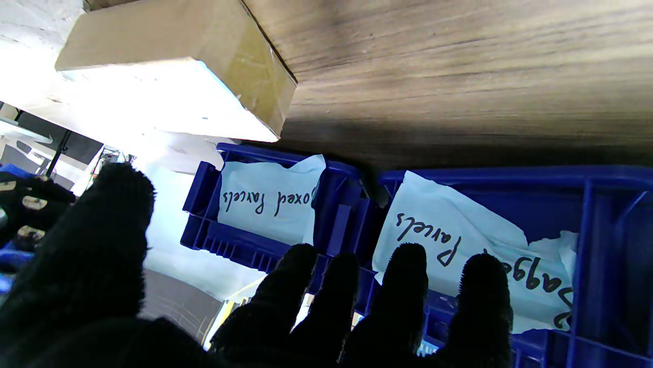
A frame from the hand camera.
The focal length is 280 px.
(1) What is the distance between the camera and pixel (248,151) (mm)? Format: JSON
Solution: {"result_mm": 341}
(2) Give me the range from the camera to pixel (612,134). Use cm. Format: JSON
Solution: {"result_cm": 14.9}
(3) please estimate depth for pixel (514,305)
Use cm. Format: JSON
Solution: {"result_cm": 18.0}
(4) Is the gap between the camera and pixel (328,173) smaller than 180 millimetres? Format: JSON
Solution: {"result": false}
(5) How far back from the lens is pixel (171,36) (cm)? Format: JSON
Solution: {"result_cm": 13.1}
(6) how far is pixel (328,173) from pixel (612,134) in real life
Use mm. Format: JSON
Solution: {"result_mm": 209}
